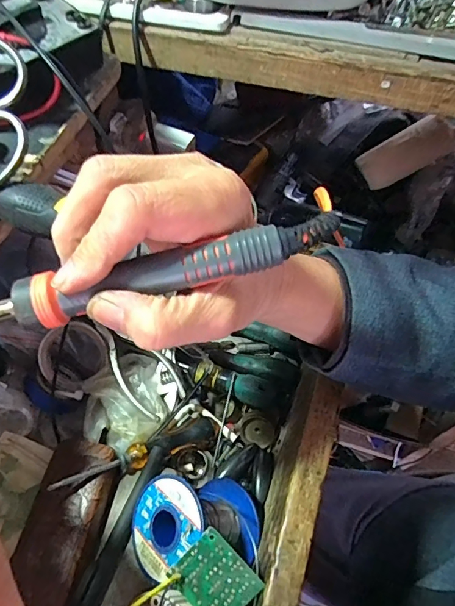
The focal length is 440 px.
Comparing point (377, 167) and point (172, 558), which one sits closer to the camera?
point (172, 558)

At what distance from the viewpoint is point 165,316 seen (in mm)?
184

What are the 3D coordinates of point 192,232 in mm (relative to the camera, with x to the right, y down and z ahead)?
(-16, -30, 188)

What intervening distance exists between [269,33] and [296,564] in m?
0.388

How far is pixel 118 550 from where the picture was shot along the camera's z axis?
1.009 ft

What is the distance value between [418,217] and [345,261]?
469mm

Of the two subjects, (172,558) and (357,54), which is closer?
(172,558)

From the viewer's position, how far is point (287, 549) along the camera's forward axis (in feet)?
0.853

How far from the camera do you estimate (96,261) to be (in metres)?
0.178

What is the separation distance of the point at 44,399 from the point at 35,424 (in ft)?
0.076

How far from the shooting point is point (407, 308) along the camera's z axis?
0.920ft

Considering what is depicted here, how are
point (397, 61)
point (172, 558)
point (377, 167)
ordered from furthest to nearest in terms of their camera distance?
point (377, 167) → point (397, 61) → point (172, 558)

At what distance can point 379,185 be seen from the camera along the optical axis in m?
0.719

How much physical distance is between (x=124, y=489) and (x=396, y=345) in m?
0.225

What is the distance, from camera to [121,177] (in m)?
0.186

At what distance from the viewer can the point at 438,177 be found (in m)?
0.687

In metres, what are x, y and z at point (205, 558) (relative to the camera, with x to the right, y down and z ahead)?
(-0.014, 0.151, 0.260)

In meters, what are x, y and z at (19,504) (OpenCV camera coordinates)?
(-0.164, 0.158, 0.330)

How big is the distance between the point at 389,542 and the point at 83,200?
0.457m

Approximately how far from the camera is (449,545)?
438 millimetres

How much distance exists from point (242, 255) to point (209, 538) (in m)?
0.176

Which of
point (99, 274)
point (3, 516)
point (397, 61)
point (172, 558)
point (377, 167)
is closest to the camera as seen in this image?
point (99, 274)
